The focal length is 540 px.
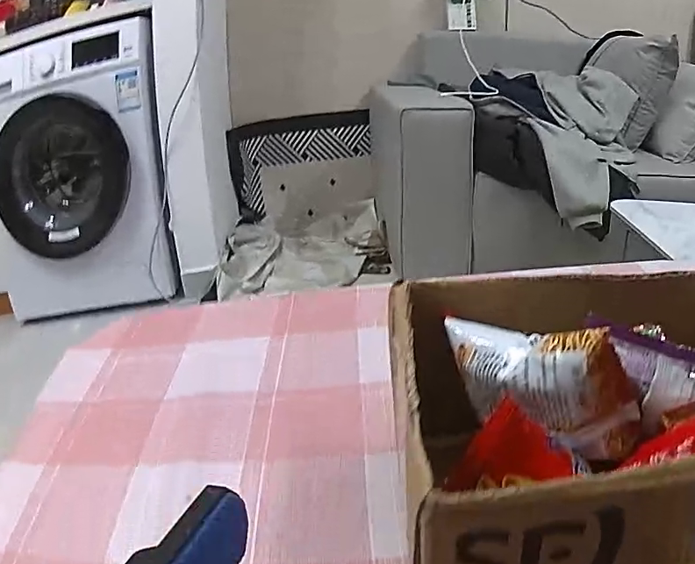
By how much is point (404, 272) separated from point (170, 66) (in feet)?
2.967

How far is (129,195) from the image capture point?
1.513m

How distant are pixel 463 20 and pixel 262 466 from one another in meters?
1.904

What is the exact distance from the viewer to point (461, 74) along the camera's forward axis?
68.10 inches

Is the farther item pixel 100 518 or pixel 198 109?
pixel 198 109

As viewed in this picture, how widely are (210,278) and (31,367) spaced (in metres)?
0.636

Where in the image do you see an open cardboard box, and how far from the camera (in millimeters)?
(627, 550), 141 millimeters

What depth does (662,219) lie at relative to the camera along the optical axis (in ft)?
3.080

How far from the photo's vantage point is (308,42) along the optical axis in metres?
1.889

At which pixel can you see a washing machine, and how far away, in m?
(75,173), 1.565 m

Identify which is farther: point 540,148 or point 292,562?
point 540,148

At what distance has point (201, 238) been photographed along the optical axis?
5.365 ft

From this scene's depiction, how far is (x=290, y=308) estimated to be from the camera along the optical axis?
0.510 m

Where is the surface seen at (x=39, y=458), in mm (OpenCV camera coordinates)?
(-236, 119, 340)

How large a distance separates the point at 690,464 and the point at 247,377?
0.333 meters

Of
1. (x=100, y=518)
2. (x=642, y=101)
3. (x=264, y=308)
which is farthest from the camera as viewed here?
(x=642, y=101)

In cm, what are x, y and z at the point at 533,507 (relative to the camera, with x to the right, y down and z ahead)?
(5.1, 6.4, 13.6)

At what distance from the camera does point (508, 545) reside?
0.465 feet

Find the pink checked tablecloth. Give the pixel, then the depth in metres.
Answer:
(241,418), 0.365 metres

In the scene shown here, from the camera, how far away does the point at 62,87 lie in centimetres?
134.4
